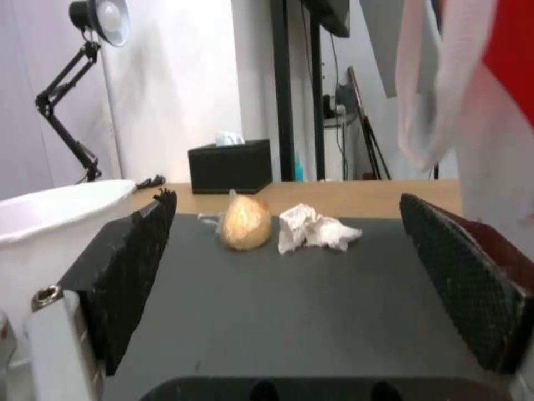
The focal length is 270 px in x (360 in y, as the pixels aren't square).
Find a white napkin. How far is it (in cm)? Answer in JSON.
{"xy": [303, 224], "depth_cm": 38.6}
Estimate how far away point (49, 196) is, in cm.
44.2
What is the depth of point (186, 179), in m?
0.942
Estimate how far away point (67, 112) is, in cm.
103.4
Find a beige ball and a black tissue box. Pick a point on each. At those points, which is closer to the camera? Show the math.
Beige ball: pixel (247, 224), depth ≈ 41.2 cm
Black tissue box: pixel (240, 167), depth ≈ 70.5 cm
Depths: 41.2 < 70.5
Closer to the camera: beige ball
